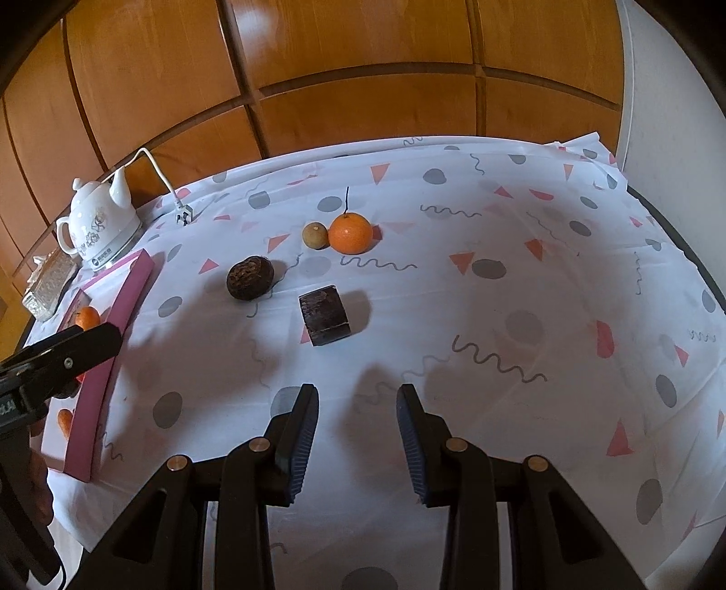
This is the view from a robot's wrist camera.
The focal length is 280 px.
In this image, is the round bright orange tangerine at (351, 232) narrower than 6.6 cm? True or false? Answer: True
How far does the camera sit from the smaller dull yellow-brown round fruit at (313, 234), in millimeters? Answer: 258 mm
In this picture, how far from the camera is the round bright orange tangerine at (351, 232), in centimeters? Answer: 24 cm
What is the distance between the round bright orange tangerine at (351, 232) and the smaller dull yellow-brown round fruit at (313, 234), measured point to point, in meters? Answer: 0.04 m
